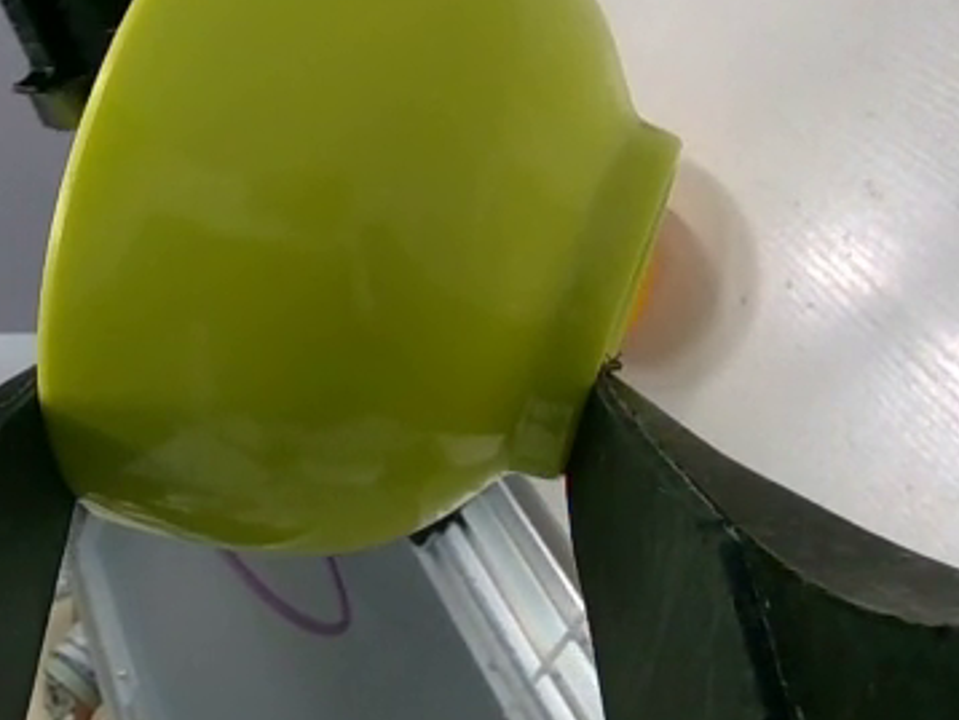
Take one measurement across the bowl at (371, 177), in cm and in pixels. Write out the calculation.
Real size ≈ 6.8 cm
Opposite edges: (87, 114), (622, 318)
Size in the image = √((622 − 87)² + (318 − 114)²) = 573 px
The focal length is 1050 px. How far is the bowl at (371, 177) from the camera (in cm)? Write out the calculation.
Depth = focal length × real size ÷ size in the image = 1050 × 6.8 ÷ 573 = 12.5 cm
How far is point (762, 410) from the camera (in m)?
0.47
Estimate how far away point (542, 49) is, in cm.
12.5
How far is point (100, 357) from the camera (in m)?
0.12
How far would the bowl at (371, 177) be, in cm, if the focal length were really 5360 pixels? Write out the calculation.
Depth = focal length × real size ÷ size in the image = 5360 × 6.8 ÷ 573 = 63.6 cm
